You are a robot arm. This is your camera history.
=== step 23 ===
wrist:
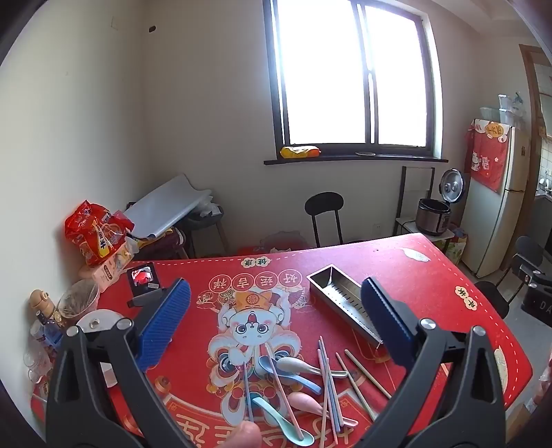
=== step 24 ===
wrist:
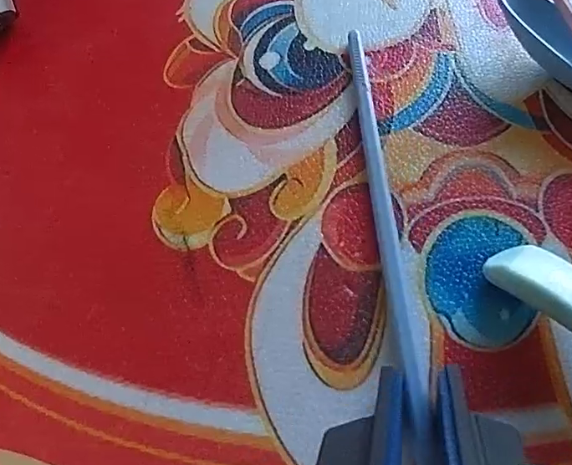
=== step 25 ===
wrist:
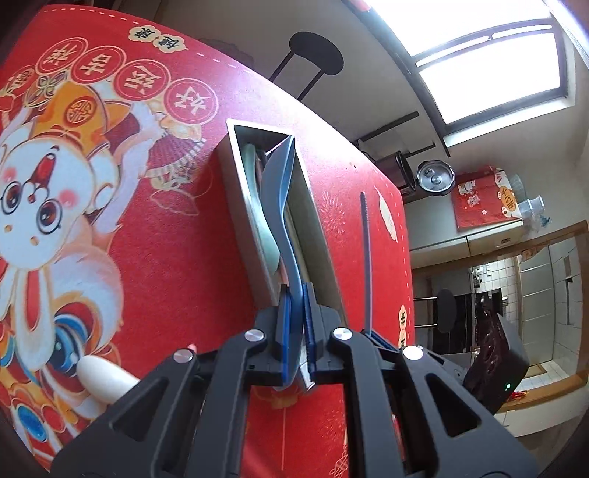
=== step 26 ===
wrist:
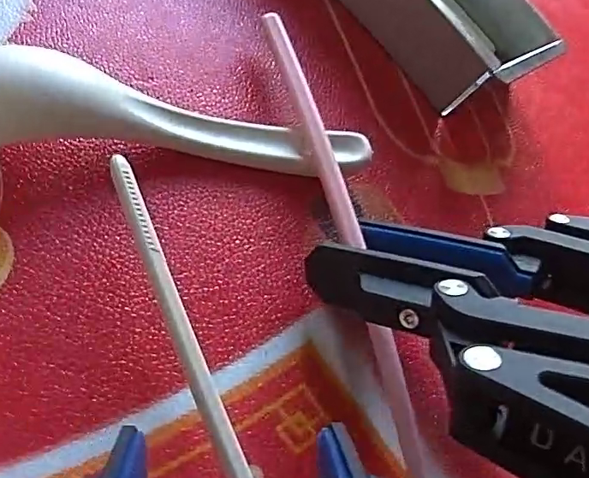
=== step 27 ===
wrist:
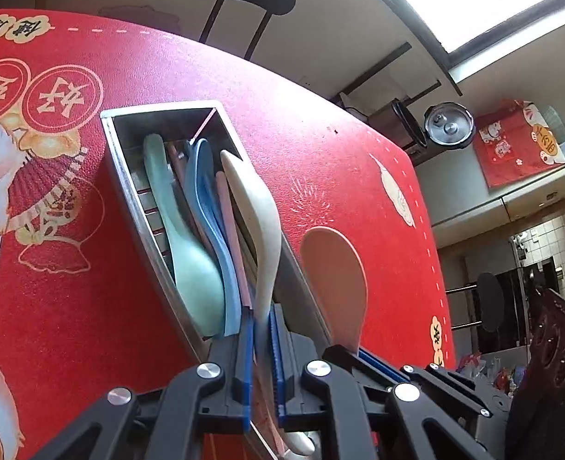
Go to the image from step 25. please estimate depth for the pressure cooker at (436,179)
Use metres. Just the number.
1.283
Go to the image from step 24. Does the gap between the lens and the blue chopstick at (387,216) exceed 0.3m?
Nope
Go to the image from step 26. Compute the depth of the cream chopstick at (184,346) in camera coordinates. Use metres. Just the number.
0.125
